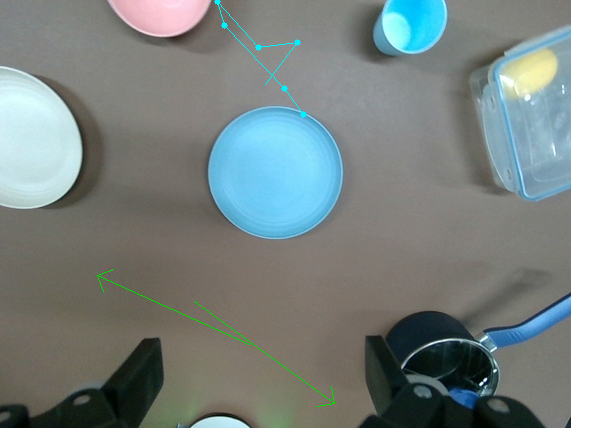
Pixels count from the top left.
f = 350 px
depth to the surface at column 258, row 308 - 0.600 m.
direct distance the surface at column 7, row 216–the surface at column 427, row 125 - 0.673 m.
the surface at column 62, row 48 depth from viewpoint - 0.482 m.
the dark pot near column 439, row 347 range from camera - 0.582 m.
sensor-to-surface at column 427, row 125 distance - 0.525 m.
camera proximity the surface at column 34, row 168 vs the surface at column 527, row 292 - The surface at column 34, row 168.
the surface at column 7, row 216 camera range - 0.542 m.
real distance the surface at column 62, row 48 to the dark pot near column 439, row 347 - 0.742 m.
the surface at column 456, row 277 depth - 0.594 m.
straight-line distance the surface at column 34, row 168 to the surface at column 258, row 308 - 0.408 m.
